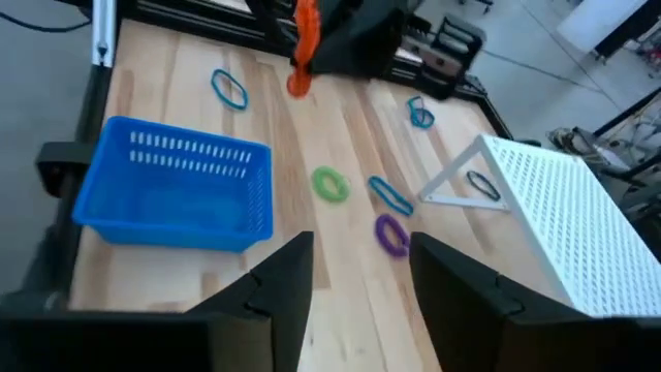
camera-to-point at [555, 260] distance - 32.9 centimeters
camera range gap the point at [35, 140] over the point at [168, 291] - 84.4 centimeters
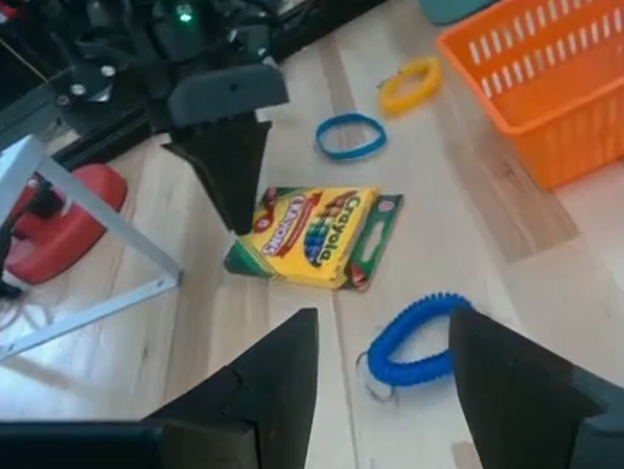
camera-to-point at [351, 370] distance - 23.0 centimeters
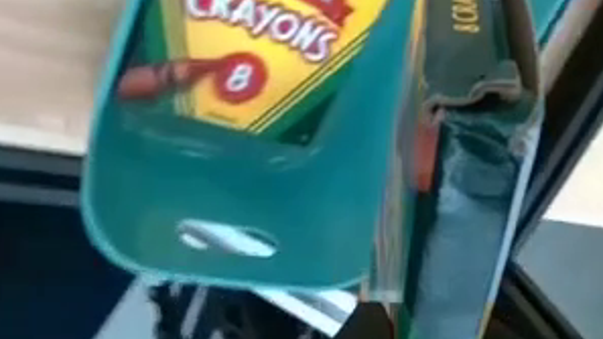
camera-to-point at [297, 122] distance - 23.4 centimeters
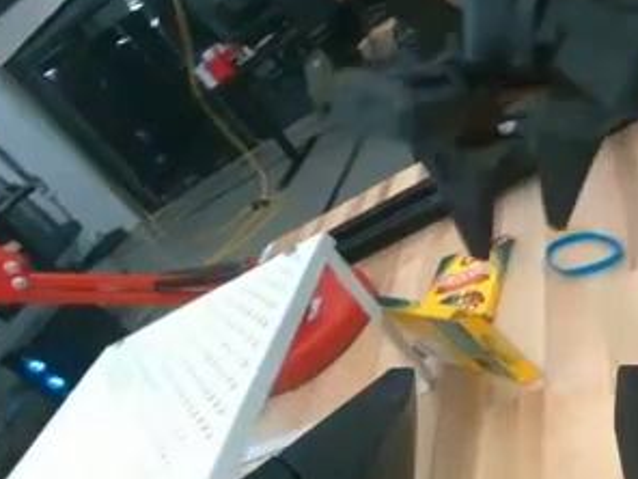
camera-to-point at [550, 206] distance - 35.8 centimeters
